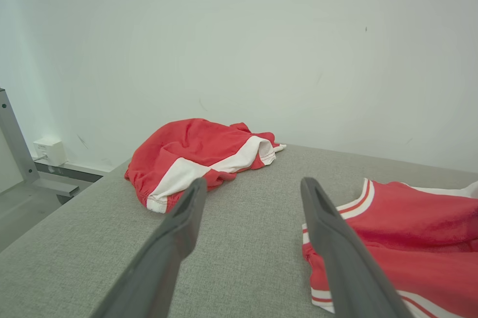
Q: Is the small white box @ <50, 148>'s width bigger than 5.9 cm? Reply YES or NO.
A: YES.
